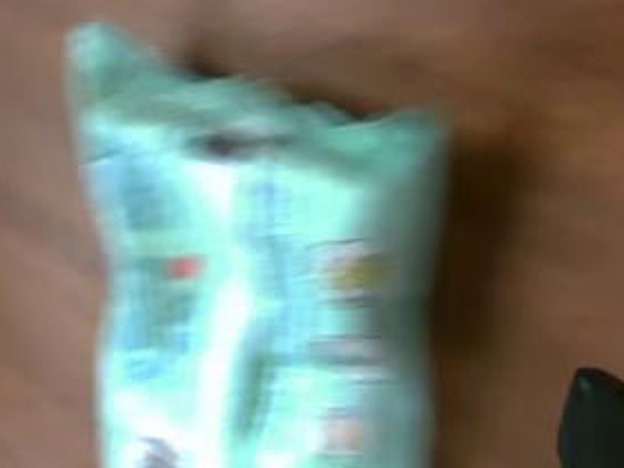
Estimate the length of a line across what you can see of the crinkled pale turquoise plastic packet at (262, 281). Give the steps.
Real size: about 6.9 cm
Endpoints: (110, 281), (429, 281)
Size in pixels = 429 - 110 = 319 px
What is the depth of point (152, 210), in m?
0.148
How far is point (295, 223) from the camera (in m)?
0.125
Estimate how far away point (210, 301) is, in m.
0.147
